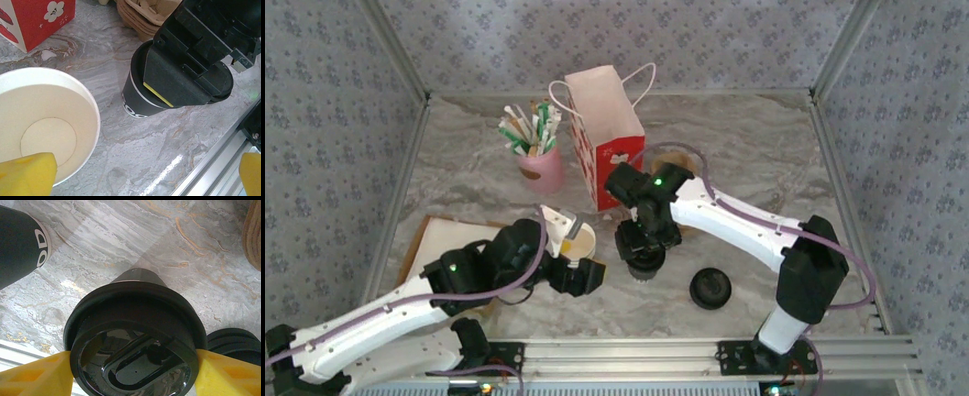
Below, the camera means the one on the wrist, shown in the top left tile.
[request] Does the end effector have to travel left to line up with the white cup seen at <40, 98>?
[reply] yes
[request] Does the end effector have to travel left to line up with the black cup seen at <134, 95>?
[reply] yes
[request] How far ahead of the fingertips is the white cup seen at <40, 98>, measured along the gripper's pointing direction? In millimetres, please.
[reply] approx. 87 millimetres
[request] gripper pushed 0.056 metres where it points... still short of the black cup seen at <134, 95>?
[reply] yes
